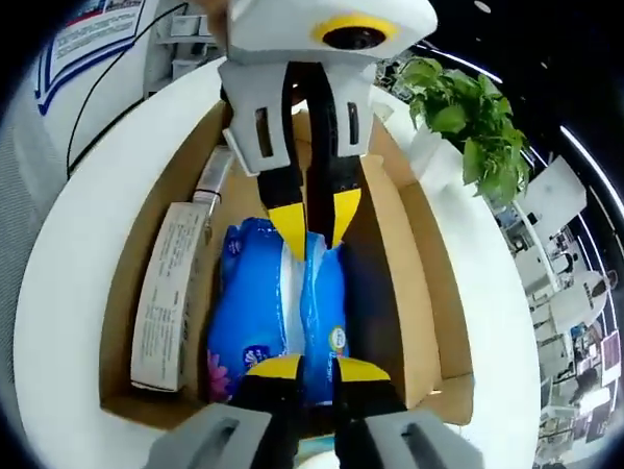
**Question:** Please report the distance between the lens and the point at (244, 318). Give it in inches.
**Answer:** Looks like 4.6 inches.

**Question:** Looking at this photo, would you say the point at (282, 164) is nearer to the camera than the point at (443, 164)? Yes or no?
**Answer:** Yes

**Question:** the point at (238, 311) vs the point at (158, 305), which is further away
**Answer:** Farther: the point at (238, 311)

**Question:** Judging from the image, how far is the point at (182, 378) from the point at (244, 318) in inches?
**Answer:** They're about 2.1 inches apart.

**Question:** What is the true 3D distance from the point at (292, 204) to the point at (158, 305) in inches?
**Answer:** I get 3.7 inches.

